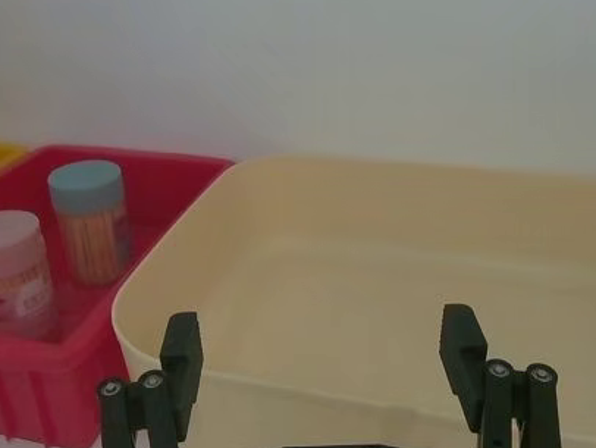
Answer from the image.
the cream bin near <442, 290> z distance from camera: 415 mm.
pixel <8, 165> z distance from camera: 447 mm.
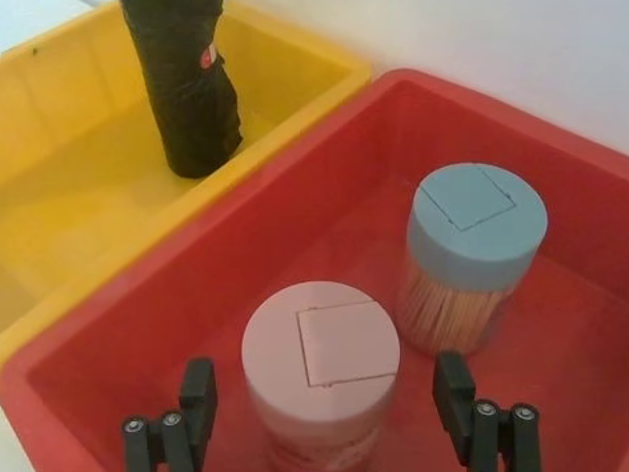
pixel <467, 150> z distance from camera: 272 mm.
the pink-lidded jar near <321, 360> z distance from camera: 152 mm.
